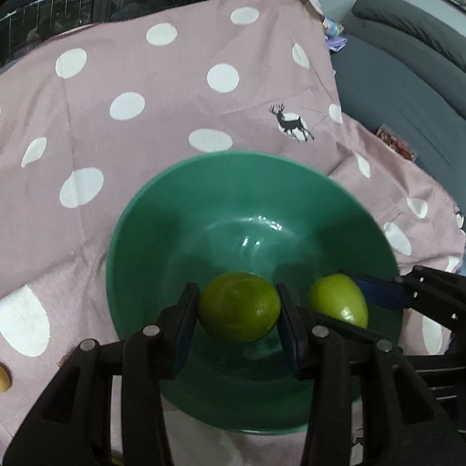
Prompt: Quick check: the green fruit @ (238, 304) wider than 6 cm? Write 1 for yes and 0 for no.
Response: 0

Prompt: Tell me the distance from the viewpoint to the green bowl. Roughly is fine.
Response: Roughly 22 cm.

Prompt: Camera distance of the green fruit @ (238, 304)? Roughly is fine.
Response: Roughly 9 cm.

